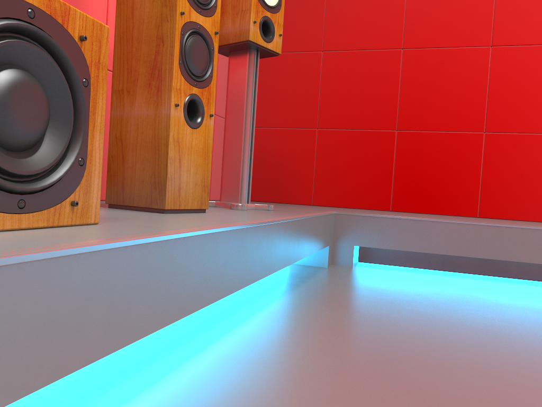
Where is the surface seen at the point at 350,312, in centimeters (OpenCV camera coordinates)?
(23, 31, 134)

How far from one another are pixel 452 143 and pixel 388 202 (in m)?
0.51

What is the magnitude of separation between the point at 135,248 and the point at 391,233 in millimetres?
1645

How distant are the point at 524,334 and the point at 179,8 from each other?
4.15ft

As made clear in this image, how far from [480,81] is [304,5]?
1.21 m

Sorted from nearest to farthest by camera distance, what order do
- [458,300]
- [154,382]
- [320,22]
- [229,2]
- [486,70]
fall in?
[154,382]
[458,300]
[229,2]
[486,70]
[320,22]

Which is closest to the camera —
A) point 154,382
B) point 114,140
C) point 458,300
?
point 154,382

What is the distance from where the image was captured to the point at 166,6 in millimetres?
1283

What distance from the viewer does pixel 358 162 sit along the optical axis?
2969mm

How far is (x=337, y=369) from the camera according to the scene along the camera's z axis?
898 millimetres

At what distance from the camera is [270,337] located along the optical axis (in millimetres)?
1062

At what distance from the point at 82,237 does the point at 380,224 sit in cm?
168

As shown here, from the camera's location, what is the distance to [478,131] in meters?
2.76

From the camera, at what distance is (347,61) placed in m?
2.99

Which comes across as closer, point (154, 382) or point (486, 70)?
point (154, 382)

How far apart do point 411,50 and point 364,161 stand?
72 centimetres

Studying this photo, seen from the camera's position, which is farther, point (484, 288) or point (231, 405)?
point (484, 288)

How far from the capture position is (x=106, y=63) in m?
0.85

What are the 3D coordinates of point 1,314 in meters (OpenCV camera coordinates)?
(-0.26, 0.11, 0.46)

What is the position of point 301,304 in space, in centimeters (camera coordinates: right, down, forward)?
(9, 30, 140)

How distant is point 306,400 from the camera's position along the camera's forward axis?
75cm

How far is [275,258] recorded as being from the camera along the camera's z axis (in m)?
1.33

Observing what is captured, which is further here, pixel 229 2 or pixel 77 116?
pixel 229 2
